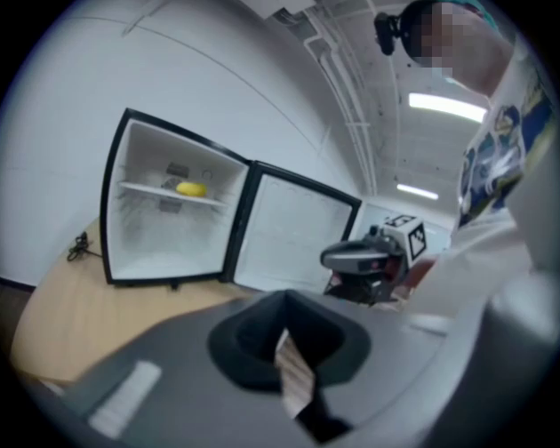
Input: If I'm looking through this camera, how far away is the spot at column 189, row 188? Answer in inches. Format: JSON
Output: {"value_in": 14.6}
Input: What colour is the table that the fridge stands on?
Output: The table is a light wood, tan colour.
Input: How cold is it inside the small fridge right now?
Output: I can't tell the fridge's temperature from a photo.
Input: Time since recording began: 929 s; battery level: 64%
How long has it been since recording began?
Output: 929 s
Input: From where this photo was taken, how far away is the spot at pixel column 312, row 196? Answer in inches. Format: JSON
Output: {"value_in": 17.5}
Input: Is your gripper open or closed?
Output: I can't tell for sure whether my gripper is open or closed from this view.
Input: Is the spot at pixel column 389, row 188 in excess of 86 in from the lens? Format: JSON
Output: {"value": true}
